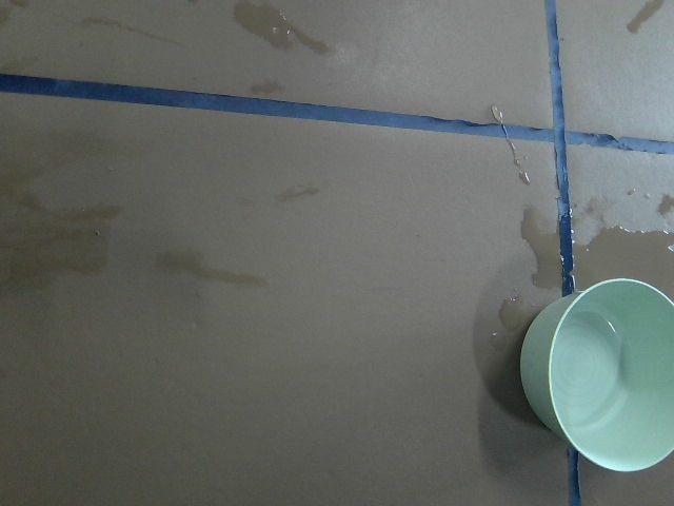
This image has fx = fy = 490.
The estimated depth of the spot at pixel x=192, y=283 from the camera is 0.29 meters.
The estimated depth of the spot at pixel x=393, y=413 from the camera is 0.31 meters.
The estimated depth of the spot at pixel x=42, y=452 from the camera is 0.26 meters.
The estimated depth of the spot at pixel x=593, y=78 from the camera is 0.38 meters.
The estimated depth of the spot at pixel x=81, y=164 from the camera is 0.28 meters.
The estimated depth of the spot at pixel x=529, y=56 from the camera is 0.36 meters.
